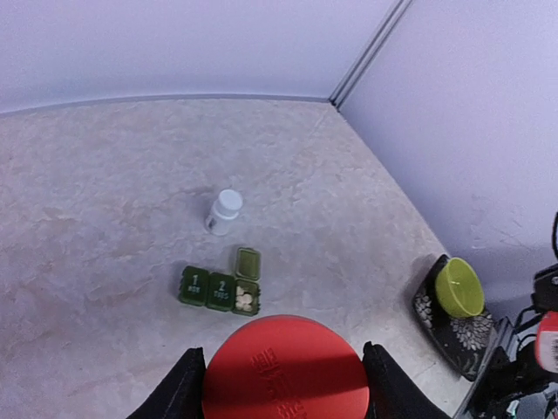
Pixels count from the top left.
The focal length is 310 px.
Q1. does the camera sit more than 0.3 m from pixel [208, 55]
A1. yes

Q2. Is pixel [30, 265] or is pixel [360, 42] the farther one from the camera?
A2. pixel [360, 42]

Q3. Can you tell if pixel [65, 147] is more than 0.2 m away from the camera?
A3. yes

